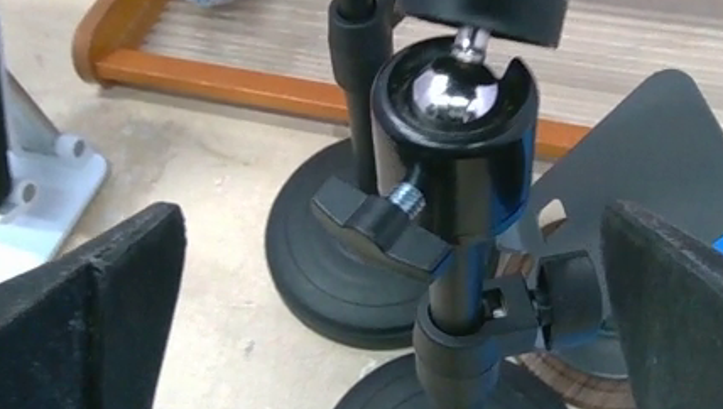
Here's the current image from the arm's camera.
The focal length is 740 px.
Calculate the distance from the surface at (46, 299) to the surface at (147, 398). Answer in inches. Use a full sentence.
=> The distance of the surface at (46, 299) from the surface at (147, 398) is about 1.7 inches.
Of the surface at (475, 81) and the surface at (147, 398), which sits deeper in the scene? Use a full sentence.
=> Between the surface at (475, 81) and the surface at (147, 398), the more distant from the lens is the surface at (147, 398).
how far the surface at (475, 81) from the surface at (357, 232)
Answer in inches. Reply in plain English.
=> Straight-line distance, the surface at (475, 81) to the surface at (357, 232): 1.2 inches.
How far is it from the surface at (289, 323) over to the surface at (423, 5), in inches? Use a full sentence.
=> The direct distance between the surface at (289, 323) and the surface at (423, 5) works out to 9.7 inches.
